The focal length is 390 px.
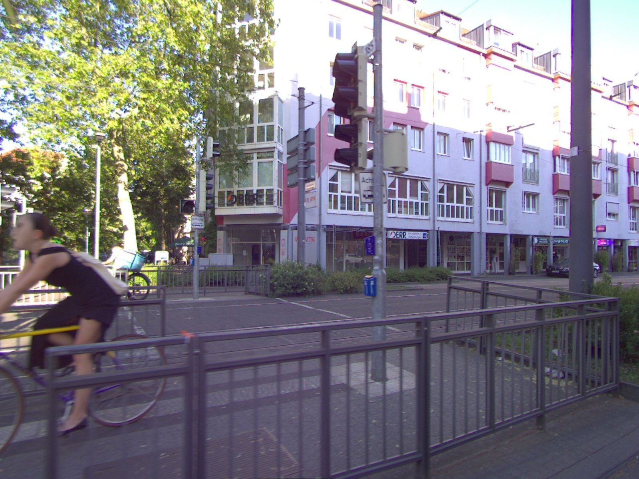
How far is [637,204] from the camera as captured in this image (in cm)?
4215

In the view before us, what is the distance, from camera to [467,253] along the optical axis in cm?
3322

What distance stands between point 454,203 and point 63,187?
90.5ft

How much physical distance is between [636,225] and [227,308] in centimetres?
4787

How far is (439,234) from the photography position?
31.7 meters

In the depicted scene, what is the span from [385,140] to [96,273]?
3151 millimetres

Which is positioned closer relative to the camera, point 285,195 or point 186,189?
point 285,195

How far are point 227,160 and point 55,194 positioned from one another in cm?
1152

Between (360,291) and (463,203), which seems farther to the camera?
(463,203)

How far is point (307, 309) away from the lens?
8931 millimetres

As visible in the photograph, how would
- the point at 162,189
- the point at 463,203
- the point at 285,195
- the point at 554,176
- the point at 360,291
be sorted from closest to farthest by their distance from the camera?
1. the point at 360,291
2. the point at 285,195
3. the point at 463,203
4. the point at 554,176
5. the point at 162,189

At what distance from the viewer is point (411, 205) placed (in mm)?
25940

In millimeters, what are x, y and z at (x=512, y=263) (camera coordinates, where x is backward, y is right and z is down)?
(-30466, 14455, 1765)

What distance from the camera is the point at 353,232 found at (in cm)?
2668

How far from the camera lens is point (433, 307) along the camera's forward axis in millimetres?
9584

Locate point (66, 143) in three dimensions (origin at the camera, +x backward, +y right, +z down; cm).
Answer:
(-1385, -921, -338)

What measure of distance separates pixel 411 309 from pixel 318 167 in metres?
14.1

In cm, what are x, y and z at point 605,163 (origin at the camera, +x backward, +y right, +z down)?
(-3904, 2711, -691)

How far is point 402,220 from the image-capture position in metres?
25.5

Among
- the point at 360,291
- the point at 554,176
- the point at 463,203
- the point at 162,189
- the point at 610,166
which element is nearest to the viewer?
the point at 360,291

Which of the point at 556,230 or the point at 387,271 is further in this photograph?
the point at 556,230

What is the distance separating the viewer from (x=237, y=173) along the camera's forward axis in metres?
21.0

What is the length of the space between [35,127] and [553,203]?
36809mm
